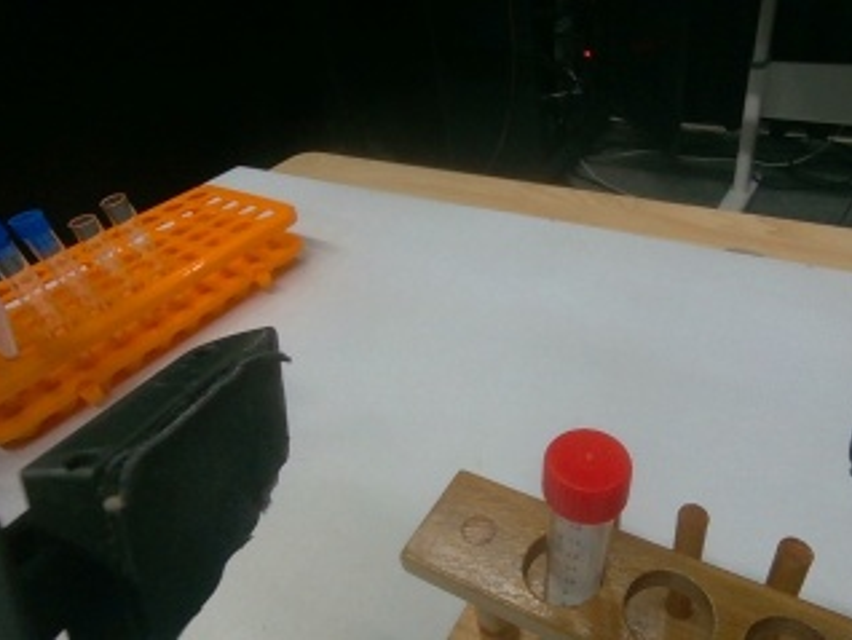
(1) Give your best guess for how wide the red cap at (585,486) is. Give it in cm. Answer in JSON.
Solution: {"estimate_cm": 1.9}
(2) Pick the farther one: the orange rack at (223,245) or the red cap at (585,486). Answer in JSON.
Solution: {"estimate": "orange rack"}
